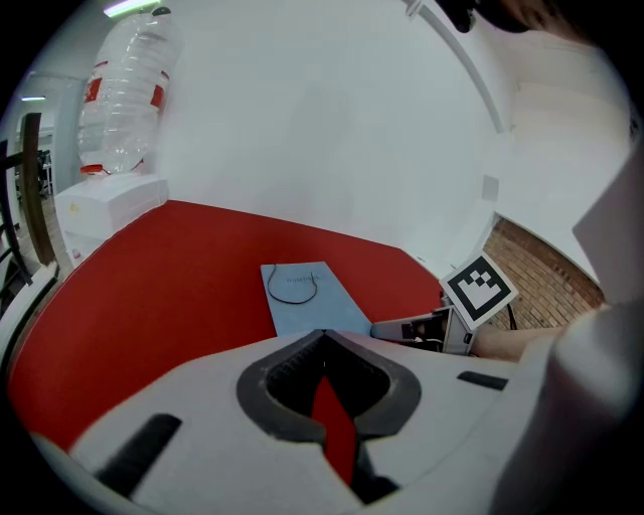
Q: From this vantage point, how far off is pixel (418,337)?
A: 156 millimeters
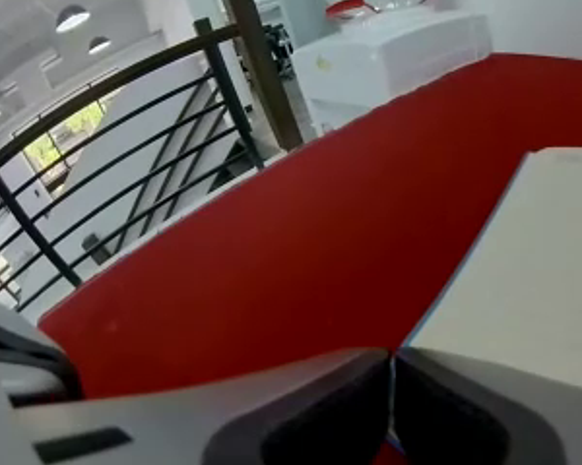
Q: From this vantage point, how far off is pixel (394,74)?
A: 356 millimeters
